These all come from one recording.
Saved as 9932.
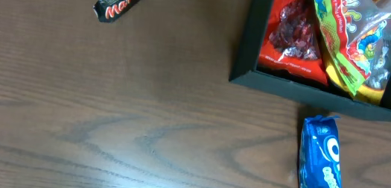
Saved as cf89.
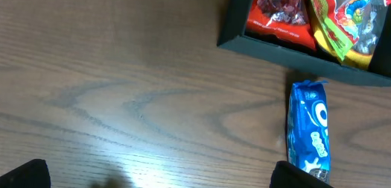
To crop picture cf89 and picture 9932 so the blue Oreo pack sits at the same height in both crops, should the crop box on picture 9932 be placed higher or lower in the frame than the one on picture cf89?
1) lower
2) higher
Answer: 1
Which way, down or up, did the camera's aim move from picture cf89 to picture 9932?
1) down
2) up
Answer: 2
